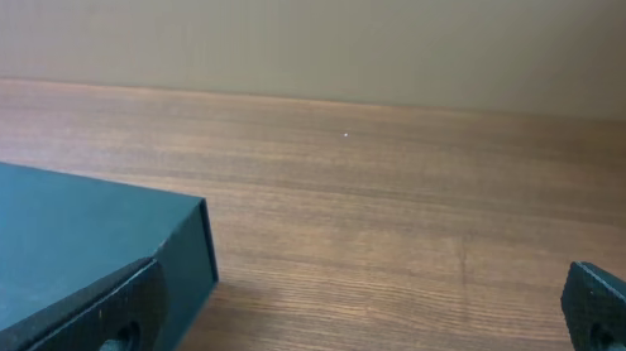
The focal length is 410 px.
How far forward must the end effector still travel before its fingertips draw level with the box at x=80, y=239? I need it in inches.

4.7

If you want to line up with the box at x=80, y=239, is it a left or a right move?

left

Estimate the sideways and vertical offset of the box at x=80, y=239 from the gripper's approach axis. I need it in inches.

6.7 to the left, 3.5 down

